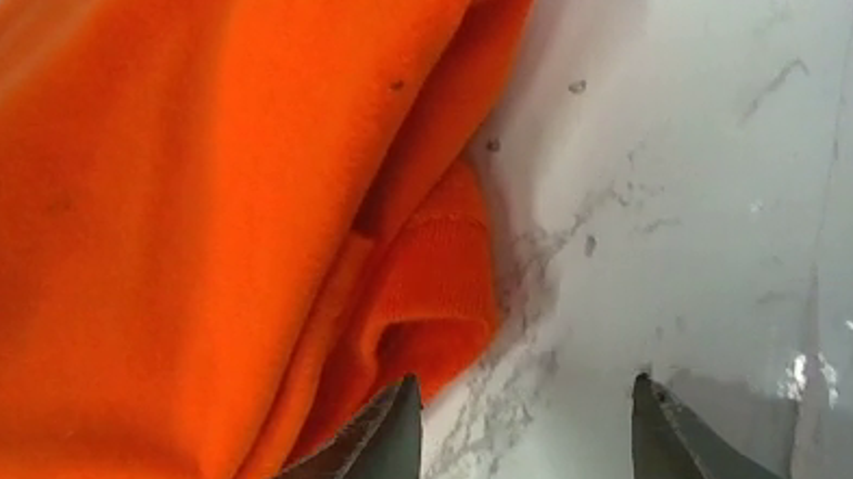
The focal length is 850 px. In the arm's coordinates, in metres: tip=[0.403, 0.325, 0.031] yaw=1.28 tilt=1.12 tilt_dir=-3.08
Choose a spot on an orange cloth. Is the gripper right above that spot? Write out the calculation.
Orange cloth: at (174, 217)
Where the gripper would land: (579, 401)
Offset right in the picture ~ -0.072 m
Offset up in the picture ~ 0.038 m
Picture right, in the arm's axes = (cos(yaw), sin(yaw)) = (cos(1.28), sin(1.28)) = (0.287, 0.958)
Picture up, in the arm's axes = (-sin(yaw), cos(yaw)) = (-0.958, 0.287)
Move = offset right * picture right + offset up * picture up = -0.072 * (0.287, 0.958) + 0.038 * (-0.958, 0.287) = (-0.057, -0.058) m
Target = tip + move = (0.403, 0.325) + (-0.057, -0.058) = (0.346, 0.267) m
Distance to move = sqrt((-0.057)**2 + (-0.058)**2) = 0.081 m
Lined up (within 0.02 m)? 0.081 >= 0.02, so no
